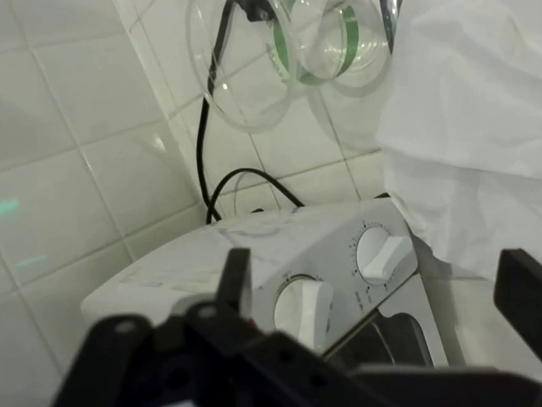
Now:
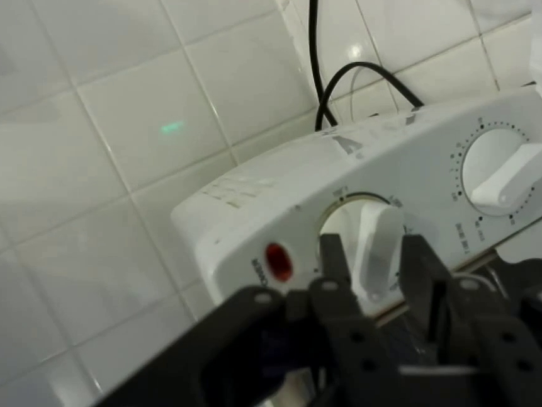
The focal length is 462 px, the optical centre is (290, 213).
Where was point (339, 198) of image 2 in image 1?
[286, 279]
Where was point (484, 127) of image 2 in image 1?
[366, 226]
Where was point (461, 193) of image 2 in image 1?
[357, 271]
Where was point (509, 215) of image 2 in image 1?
[384, 284]
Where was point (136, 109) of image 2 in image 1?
[30, 204]
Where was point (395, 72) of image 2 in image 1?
[277, 178]
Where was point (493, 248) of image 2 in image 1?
[376, 308]
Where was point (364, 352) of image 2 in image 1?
on the gripper
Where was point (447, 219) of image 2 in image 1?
[350, 289]
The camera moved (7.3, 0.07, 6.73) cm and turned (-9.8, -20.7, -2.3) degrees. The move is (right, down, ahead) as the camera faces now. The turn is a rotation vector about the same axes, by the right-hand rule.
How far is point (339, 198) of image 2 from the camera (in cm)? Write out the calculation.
Same point in image 1: (286, 279)
Lens distortion: small
Corrected for the turn = (286, 279) rotated by (9.8, 20.7, 2.3) degrees = (458, 204)
Parallax in x = 458 − 339 = 119 px
Pixels from centre = 458 − 290 = 168 px
Depth = (focal length × move right − pixels from centre × move ahead) / parallax = (462 × 7.3 − 168 × 6.73) / 119 = (3372.6 − 1130.64) / 119 = 2241.96 / 119 = 18.8 cm
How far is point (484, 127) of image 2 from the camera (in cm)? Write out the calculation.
Same point in image 1: (366, 226)
Lens distortion: small
Corrected for the turn = (366, 226) rotated by (9.8, 20.7, 2.3) degrees = (560, 149)
Parallax in x = 560 − 484 = 76 px
Pixels from centre = 560 − 290 = 270 px
Depth = (focal length × move right − pixels from centre × move ahead) / parallax = (462 × 7.3 − 270 × 6.73) / 76 = (3372.6 − 1817.1) / 76 = 1555.5 / 76 = 20.5 cm
